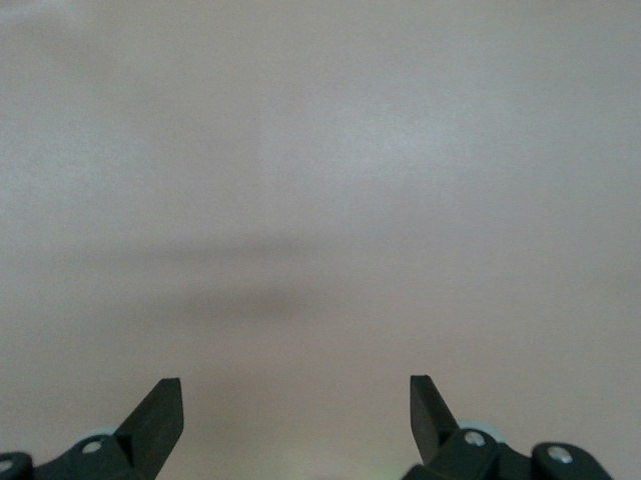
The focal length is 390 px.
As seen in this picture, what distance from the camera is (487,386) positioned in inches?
26.19

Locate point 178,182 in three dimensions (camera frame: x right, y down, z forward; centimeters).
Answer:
(-23.2, -9.5, 62.3)

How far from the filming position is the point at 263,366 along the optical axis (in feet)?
2.198

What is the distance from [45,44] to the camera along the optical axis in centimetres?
59.4

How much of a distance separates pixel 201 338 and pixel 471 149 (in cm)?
54.2

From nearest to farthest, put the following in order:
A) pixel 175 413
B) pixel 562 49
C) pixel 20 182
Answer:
pixel 175 413, pixel 562 49, pixel 20 182

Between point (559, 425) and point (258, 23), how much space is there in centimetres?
83.5

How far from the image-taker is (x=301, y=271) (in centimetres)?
64.1

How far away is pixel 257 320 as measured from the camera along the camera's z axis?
0.657m

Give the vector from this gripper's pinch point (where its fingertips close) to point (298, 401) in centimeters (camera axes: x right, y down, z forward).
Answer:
(-3.1, 22.2, 51.5)

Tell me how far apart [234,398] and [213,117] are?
0.478 metres

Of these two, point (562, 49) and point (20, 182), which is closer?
point (562, 49)

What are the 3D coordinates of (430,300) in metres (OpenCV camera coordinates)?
(0.178, 0.098, 0.644)

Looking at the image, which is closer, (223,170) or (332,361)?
(223,170)

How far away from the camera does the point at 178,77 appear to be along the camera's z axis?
59.7 cm

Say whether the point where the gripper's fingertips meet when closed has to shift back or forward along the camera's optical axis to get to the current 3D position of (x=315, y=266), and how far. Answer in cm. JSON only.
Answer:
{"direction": "forward", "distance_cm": 47.5}

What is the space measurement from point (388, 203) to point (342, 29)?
0.895ft

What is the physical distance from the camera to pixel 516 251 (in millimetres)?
627

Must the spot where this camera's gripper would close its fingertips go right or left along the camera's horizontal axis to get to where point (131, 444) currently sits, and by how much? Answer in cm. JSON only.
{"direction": "left", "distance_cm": 4.5}

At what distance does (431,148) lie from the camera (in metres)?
0.605

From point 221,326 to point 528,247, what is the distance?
525 millimetres

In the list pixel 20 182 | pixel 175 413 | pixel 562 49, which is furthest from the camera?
pixel 20 182

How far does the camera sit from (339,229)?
628 mm

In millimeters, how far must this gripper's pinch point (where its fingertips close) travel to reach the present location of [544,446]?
93

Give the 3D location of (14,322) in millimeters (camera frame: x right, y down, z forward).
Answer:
(-537, 141, 668)

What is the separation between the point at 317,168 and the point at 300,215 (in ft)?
0.261

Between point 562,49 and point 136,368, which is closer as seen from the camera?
point 562,49
